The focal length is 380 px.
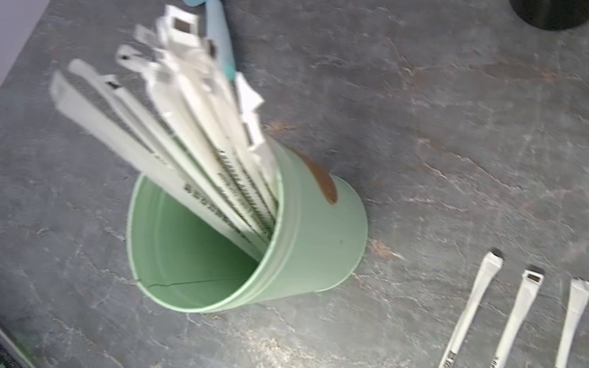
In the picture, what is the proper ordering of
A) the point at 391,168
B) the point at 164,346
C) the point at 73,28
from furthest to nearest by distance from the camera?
the point at 73,28, the point at 164,346, the point at 391,168

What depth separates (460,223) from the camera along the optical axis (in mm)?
306

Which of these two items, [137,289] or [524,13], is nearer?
[524,13]

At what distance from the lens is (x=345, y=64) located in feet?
1.27

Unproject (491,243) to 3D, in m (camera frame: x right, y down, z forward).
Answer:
(0.167, 0.047, 0.291)

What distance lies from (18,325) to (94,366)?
0.12m

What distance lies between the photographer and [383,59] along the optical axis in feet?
1.21

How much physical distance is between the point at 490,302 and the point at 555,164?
0.401 feet

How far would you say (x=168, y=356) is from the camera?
0.42 meters

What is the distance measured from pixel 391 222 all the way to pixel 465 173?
0.08 metres

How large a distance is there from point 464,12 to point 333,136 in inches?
6.71

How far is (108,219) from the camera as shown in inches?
19.38

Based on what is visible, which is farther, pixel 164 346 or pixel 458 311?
pixel 164 346

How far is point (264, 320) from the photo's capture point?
377mm

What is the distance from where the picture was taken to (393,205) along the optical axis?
33.7cm

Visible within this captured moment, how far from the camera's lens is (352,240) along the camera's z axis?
311 millimetres

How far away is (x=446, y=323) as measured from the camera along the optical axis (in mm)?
298

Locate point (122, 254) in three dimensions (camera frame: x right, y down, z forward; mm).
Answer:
(-179, 73, 472)

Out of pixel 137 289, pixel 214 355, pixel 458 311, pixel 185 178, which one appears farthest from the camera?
pixel 137 289

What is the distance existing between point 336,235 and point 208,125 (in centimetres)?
12.2

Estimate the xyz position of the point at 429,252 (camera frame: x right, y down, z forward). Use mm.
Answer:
(120, 56, 315)

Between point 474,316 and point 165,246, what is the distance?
0.24 metres
